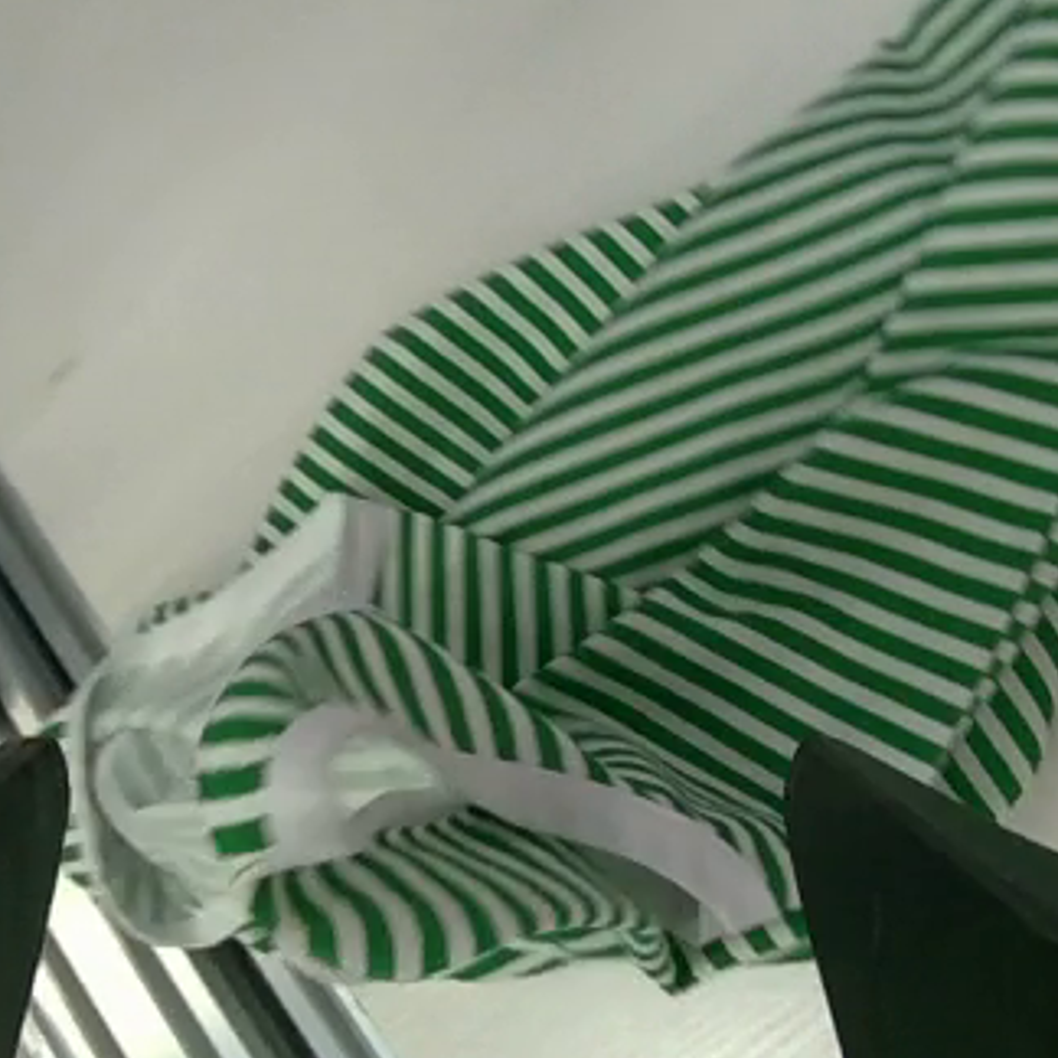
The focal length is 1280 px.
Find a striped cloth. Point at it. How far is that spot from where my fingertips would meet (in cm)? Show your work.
Where the fingertips would meet: at (422, 772), depth ≈ 14.9 cm
Striped cloth: at (755, 468), depth ≈ 33.0 cm
Forward = object depth - fingertip depth = 33.0 - 14.9 = 18.1 cm
Right of the fingertips ≈ 8.4 cm
Down from the fingertips ≈ -5.5 cm
Total distance = √(forward² + right² + down²) = √(18.1² + 8.4² + (-5.5)²) = 20.7 cm
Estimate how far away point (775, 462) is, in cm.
32.8
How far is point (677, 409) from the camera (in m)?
0.341
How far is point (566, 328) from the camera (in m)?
0.364
